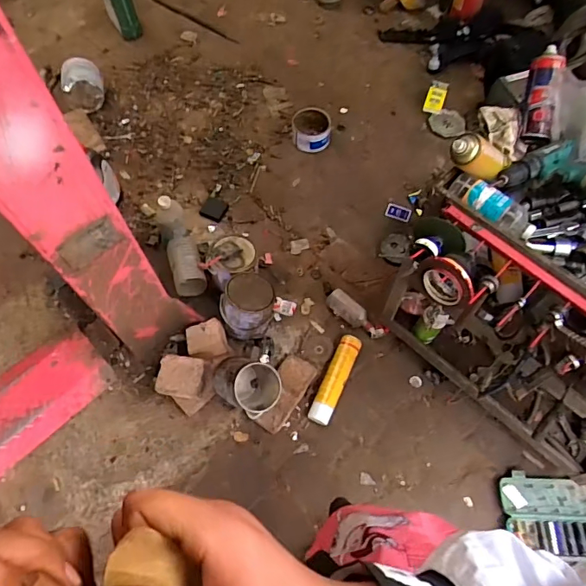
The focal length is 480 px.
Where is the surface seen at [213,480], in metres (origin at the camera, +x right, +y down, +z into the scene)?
(-0.231, 0.542, 1.385)

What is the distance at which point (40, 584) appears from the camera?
0.19 m

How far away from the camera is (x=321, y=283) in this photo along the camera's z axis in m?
1.64

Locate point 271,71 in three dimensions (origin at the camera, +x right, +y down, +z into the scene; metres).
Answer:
(-0.091, -0.949, 2.054)

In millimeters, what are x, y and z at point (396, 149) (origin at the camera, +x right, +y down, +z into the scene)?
(397, -550, 1844)

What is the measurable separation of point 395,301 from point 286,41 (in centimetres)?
139.6

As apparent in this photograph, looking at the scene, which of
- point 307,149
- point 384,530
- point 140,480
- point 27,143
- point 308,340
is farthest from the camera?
point 307,149

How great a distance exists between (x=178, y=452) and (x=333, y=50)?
172.4cm

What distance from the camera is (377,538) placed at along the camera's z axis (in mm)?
561

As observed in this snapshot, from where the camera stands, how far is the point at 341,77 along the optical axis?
6.615 ft

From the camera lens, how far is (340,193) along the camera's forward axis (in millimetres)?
1812

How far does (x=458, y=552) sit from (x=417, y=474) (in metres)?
1.18

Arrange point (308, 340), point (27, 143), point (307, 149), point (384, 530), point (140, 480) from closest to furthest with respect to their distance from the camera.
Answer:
point (384, 530) → point (27, 143) → point (140, 480) → point (308, 340) → point (307, 149)

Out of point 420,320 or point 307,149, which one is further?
point 307,149

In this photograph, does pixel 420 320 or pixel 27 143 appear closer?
pixel 27 143

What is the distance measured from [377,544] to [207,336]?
0.98m

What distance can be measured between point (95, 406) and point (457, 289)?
3.740ft

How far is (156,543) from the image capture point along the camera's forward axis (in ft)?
0.70

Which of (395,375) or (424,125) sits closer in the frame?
(395,375)

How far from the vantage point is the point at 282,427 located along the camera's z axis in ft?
4.69

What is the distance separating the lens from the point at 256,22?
83.43 inches

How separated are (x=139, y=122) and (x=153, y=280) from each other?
101.2 cm

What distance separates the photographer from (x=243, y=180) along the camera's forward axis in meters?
1.83
